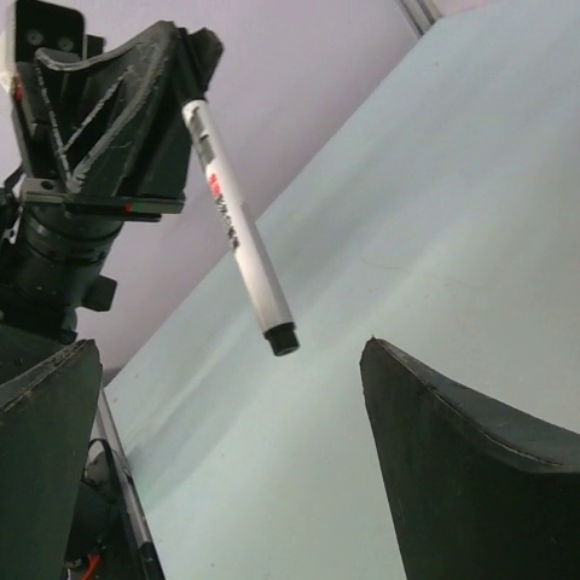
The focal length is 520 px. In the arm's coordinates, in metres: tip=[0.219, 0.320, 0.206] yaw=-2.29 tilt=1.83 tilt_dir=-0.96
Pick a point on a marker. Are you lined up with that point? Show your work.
Marker: at (236, 236)
Where the gripper would land if it went straight down: below the picture
Gap right in the picture ≈ 0.014 m
Gap up in the picture ≈ 0.035 m
Picture right, in the arm's axes = (cos(yaw), sin(yaw)) = (cos(-2.29), sin(-2.29)) = (-0.659, -0.752)
Picture up, in the arm's axes = (-sin(yaw), cos(yaw)) = (0.752, -0.659)
Move = gap right × picture right + gap up × picture up = 0.014 × (-0.659, -0.752) + 0.035 × (0.752, -0.659) = (0.017, -0.034) m
New position = tip + move = (0.219, 0.320) + (0.017, -0.034) = (0.236, 0.286) m
Distance to move = √(0.017² + (-0.034)²) = 0.038 m
Lined up (within 0.02 m)? 0.038 ≥ 0.02, so no
